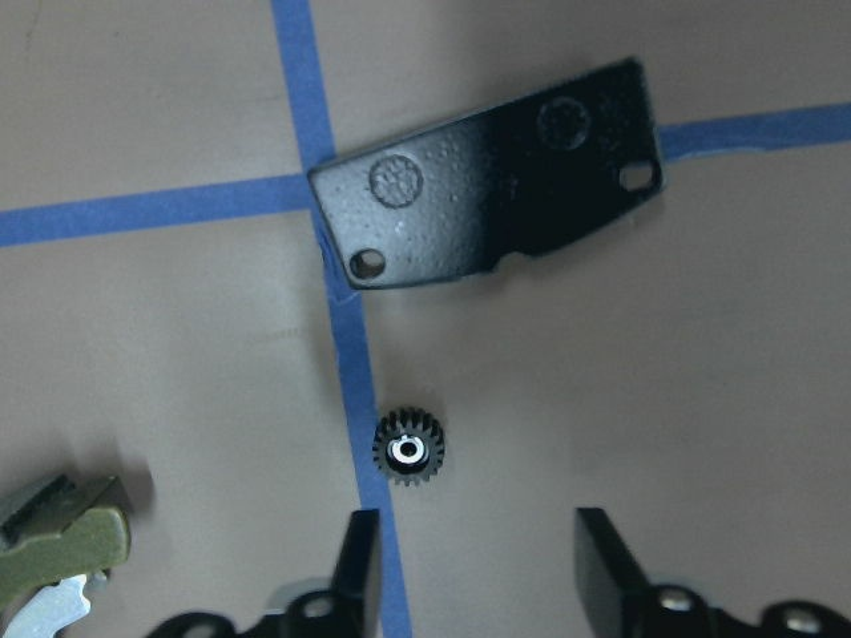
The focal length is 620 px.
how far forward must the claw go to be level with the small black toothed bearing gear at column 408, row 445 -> 1 inch
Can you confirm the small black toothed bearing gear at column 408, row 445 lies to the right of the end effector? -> no
